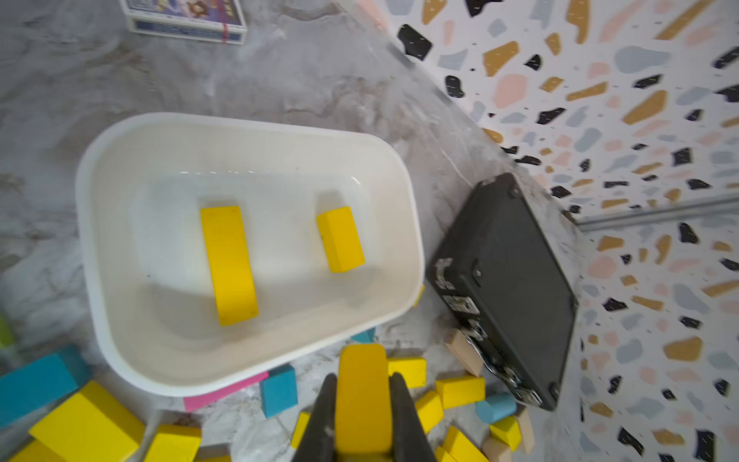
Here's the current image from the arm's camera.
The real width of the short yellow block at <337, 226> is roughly 3 centimetres.
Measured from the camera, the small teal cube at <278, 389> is 22 centimetres away.
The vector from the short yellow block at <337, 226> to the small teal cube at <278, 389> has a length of 14 centimetres.
